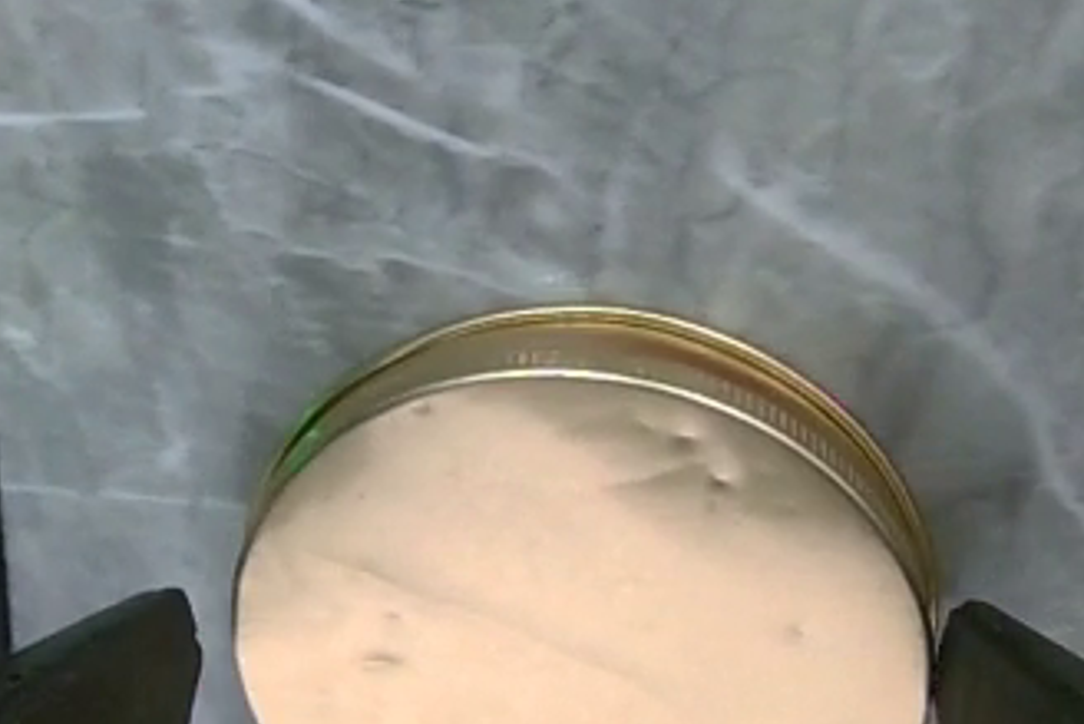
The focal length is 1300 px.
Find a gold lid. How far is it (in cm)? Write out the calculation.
Position in the image: (586, 580)
Endpoints: (239, 611), (933, 611)
Span in pixels = 933 - 239 = 694 px
Actual span ≈ 7.5 cm
Distance from the camera = focal length · actual span / span in pixels = 1300 · 7.5 / 694 = 14.0 cm
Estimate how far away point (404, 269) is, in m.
0.139
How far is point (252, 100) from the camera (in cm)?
13.1
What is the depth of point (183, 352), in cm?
14.7
